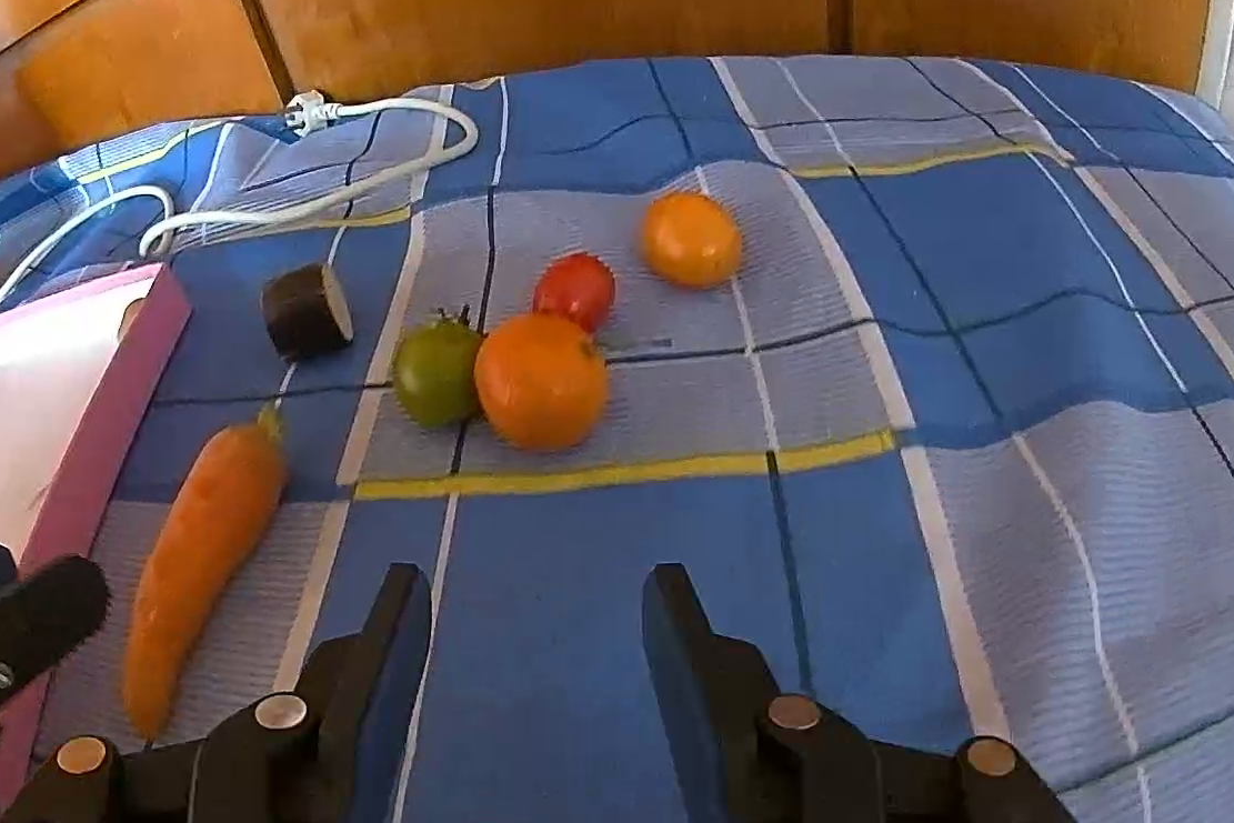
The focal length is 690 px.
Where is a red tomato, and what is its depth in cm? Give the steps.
Position in the image: (575, 291)
Opposite edges: (541, 274), (614, 304)
Span in pixels = √((614 − 541)² + (304 − 274)²) = 79 px
True span ≈ 2.7 cm
Depth = focal length × true span ÷ span in pixels = 690 × 2.7 ÷ 79 = 23.6 cm
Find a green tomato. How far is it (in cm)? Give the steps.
Position in the image: (437, 374)
Opposite edges: (437, 315), (437, 429)
Span in pixels = 429 − 315 = 114 px
True span ≈ 3.5 cm
Depth = focal length × true span ÷ span in pixels = 690 × 3.5 ÷ 114 = 21.2 cm
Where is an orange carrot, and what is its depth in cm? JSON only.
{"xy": [203, 569], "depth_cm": 17.6}
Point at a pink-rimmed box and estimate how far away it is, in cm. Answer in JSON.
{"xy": [29, 447], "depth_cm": 25.5}
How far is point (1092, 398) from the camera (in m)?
0.159
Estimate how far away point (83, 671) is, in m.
0.171
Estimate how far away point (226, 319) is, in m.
0.289
